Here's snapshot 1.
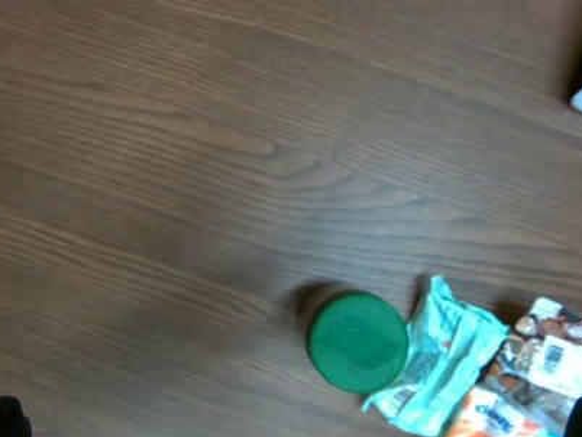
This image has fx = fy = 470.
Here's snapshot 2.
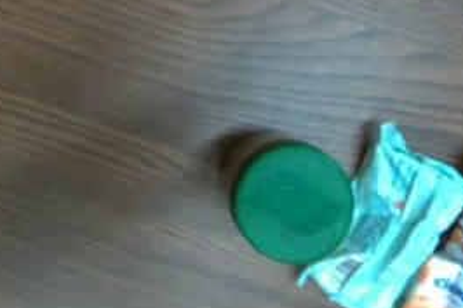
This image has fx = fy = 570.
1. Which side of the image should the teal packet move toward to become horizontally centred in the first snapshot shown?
Left.
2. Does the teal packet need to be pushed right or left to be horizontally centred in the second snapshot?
Left.
